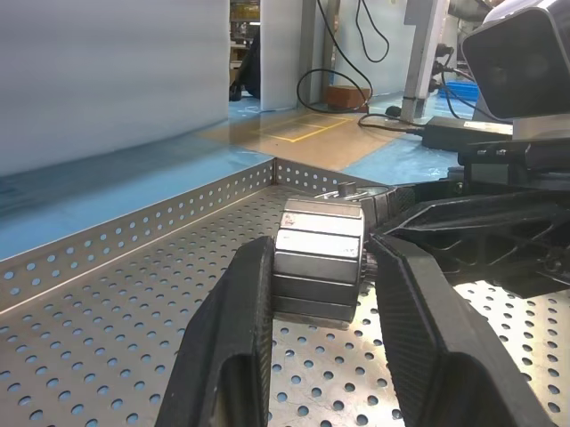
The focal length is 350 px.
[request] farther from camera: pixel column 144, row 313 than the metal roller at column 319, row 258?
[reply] yes
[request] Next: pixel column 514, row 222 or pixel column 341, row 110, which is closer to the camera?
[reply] pixel column 514, row 222
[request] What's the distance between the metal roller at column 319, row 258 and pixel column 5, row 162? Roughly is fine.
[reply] 58 centimetres
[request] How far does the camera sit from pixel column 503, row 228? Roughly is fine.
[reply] 11 centimetres
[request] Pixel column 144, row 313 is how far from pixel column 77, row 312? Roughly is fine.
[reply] 5 centimetres
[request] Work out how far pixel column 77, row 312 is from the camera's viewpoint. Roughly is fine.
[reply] 26 centimetres
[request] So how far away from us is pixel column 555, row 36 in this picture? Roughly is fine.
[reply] 12 centimetres
